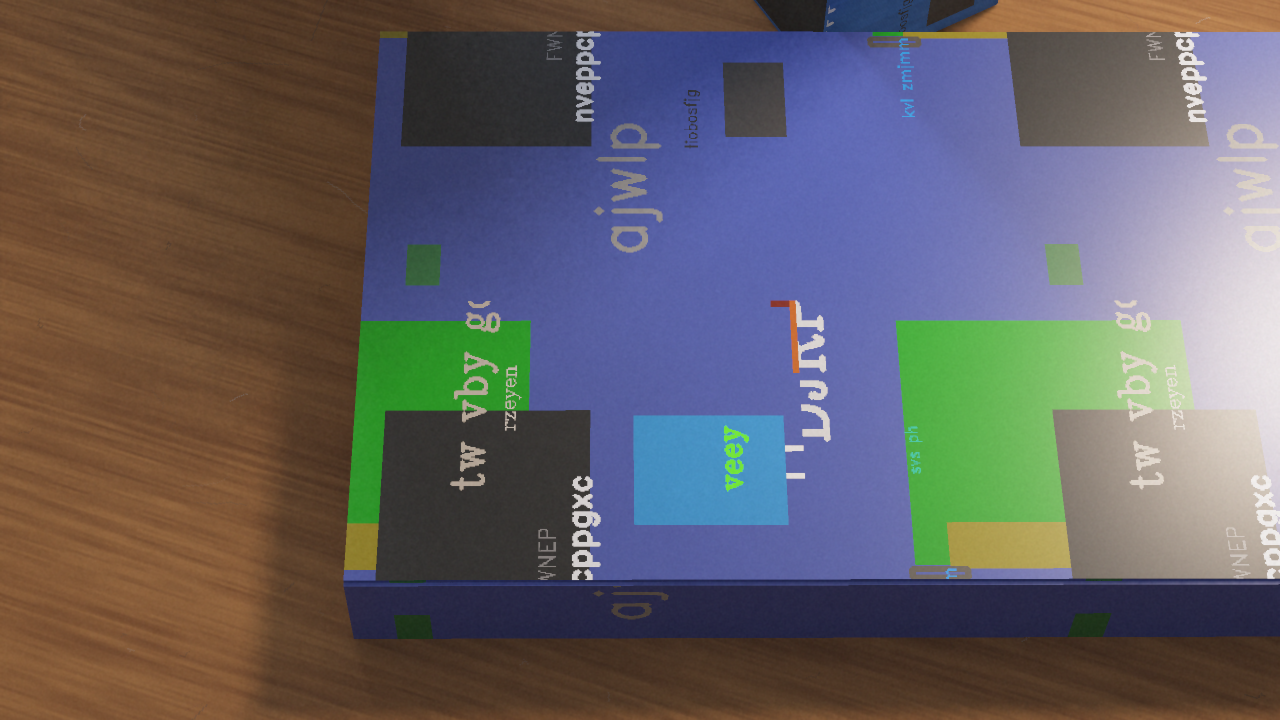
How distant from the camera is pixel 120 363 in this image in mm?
605

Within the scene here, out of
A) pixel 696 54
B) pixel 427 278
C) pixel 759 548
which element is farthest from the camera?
pixel 696 54

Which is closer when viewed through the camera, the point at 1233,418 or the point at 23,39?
the point at 1233,418

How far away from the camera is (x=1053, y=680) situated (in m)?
0.56

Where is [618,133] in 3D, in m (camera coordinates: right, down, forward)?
(-0.005, -0.058, 0.612)

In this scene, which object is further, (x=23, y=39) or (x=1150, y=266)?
(x=23, y=39)

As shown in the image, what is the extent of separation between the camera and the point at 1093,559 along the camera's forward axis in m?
0.55

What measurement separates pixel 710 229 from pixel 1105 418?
0.11 meters

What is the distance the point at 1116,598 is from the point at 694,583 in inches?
3.82

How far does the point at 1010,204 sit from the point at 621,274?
100 millimetres

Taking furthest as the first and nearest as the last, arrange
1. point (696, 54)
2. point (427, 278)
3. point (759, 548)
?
point (696, 54), point (427, 278), point (759, 548)

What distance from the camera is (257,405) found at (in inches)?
23.57

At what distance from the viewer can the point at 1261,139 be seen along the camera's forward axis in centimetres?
61.4

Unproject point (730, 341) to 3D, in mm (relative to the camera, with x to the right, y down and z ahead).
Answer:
(22, -4, 578)

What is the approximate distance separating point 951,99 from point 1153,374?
0.09 meters

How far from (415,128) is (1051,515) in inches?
7.44

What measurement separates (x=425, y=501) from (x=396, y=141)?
0.11 meters

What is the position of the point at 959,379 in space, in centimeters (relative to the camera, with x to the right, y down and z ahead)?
(7.6, 0.5, 57.2)

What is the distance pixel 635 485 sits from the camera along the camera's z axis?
0.56 meters

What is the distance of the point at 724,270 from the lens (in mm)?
589

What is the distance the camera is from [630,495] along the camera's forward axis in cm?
55.4

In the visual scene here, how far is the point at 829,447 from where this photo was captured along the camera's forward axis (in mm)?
562
